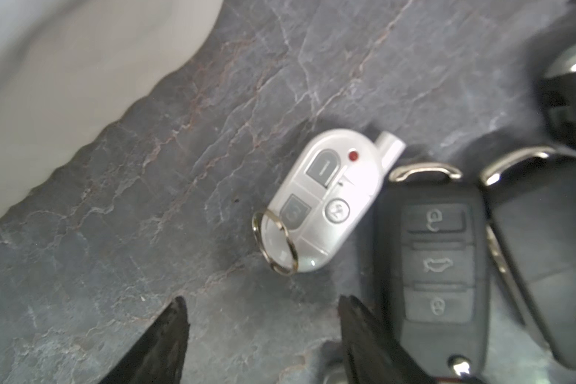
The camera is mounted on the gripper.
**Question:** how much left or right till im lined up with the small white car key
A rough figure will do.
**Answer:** Best guess: 2 centimeters right.

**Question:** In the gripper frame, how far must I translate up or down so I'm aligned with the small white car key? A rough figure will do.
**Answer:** Just 4 centimeters up.

